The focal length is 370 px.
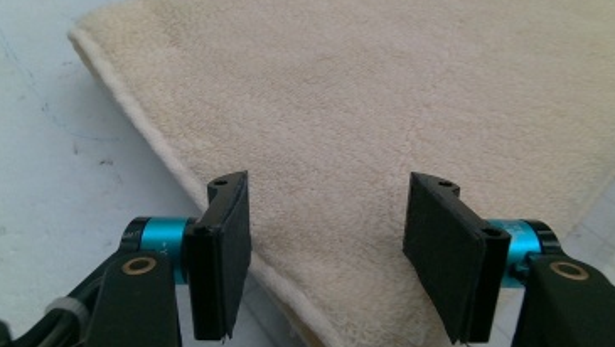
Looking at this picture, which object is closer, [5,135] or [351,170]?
[351,170]

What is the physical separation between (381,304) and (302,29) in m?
0.117

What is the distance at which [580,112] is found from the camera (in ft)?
0.455

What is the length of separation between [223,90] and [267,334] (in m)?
0.088

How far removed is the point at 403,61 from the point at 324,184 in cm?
6.9

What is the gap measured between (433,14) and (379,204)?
113 millimetres

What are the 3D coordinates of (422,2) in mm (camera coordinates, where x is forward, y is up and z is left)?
(176, 80, -54)

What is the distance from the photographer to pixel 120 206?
132 millimetres

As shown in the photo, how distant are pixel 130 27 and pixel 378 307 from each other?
144 mm

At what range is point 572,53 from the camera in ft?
0.528

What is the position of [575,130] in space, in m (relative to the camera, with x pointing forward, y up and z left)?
(0.133, 0.015, -0.095)

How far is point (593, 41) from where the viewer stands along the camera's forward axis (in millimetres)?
167

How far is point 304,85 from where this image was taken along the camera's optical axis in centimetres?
14.2

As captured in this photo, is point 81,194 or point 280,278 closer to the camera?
point 280,278

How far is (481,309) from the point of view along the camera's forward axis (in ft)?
0.232

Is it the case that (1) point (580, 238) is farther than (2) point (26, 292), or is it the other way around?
(1) point (580, 238)

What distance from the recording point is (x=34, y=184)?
134mm

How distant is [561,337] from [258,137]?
9.8 centimetres

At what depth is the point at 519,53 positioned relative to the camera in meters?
0.160

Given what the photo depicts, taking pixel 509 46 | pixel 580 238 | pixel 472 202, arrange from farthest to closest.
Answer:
pixel 509 46 > pixel 580 238 > pixel 472 202

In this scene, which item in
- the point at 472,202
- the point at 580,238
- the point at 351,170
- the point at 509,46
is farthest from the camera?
the point at 509,46

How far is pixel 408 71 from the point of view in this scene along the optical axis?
0.490 ft

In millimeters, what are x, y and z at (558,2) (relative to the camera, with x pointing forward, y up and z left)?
(186, 84, -123)
